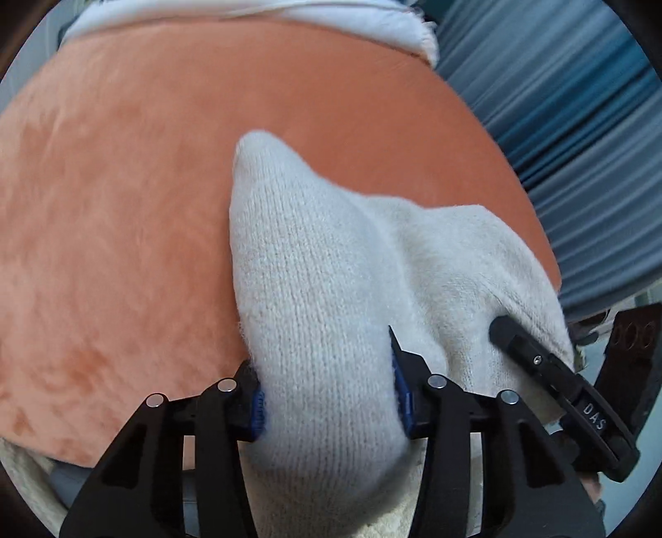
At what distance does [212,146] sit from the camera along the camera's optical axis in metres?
0.29

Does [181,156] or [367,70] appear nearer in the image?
[181,156]

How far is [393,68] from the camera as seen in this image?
738 millimetres

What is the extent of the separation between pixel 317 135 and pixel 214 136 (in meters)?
0.17

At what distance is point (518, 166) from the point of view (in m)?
1.19

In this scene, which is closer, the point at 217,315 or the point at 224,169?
the point at 217,315

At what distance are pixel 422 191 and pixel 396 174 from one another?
0.06m

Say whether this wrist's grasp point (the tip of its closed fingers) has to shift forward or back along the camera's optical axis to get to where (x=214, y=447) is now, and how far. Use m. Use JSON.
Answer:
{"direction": "back", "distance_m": 0.079}

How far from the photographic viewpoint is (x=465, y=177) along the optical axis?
22.30 inches

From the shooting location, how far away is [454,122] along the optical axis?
29.01 inches

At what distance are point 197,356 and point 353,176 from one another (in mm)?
326

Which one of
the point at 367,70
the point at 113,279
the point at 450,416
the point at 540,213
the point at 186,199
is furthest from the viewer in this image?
the point at 540,213

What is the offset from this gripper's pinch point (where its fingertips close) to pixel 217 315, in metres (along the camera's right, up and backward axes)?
(-0.108, -0.008, -0.096)

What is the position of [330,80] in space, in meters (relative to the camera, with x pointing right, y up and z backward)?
(-0.001, 0.458, -0.490)

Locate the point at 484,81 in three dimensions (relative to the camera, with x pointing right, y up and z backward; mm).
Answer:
(1076, 1329, -1171)

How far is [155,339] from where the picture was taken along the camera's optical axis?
0.19 metres

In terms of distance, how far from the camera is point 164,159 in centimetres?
25.1

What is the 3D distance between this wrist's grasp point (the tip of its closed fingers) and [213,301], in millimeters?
151

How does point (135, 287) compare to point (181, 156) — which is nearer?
point (135, 287)

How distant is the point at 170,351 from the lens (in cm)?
19.4

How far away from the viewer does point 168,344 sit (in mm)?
195

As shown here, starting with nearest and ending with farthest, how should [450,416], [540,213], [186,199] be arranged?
[450,416], [186,199], [540,213]

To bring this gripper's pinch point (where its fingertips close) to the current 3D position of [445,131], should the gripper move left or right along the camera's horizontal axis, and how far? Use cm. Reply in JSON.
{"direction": "right", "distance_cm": 35.3}

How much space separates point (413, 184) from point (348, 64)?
487 millimetres

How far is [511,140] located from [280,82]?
1.54 meters

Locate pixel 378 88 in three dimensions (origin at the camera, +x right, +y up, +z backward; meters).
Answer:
(0.134, 0.511, -0.577)

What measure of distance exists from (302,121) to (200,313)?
1.132 feet
